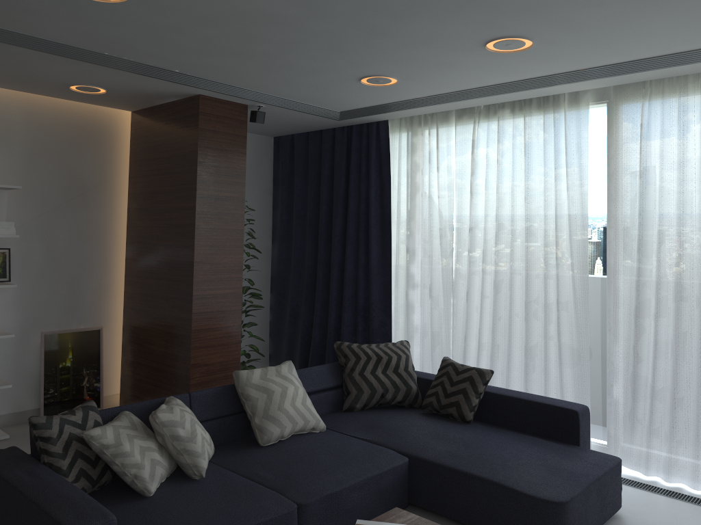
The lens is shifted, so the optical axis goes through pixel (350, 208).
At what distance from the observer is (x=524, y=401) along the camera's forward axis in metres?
3.80

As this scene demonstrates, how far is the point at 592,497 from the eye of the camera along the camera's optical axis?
3.02m

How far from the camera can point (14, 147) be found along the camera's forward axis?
4.67 meters

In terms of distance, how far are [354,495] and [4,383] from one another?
289 cm

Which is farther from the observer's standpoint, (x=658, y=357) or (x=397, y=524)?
(x=658, y=357)

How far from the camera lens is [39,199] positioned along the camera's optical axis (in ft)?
15.7

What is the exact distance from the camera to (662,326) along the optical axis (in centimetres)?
385

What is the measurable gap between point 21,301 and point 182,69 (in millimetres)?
2323

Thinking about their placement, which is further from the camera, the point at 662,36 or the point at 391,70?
the point at 391,70

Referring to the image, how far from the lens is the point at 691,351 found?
374 cm

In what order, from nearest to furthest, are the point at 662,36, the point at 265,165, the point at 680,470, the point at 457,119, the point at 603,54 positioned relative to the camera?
1. the point at 662,36
2. the point at 603,54
3. the point at 680,470
4. the point at 457,119
5. the point at 265,165

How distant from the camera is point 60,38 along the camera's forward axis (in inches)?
131

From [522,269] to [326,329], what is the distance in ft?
6.92

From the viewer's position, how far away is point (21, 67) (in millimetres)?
3923

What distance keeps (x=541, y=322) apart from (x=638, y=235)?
3.19 ft

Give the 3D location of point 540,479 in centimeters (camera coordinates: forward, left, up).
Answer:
(303, -95, -136)

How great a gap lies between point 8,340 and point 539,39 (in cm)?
432

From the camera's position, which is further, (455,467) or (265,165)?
(265,165)

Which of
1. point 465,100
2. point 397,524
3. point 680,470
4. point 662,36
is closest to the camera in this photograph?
point 397,524

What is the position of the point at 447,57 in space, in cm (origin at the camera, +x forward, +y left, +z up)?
(352, -56, 88)

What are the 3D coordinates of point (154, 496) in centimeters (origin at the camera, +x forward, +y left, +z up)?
(267, 87, -127)

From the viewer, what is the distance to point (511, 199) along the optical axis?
4654 mm

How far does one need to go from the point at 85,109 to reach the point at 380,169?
2.58 metres
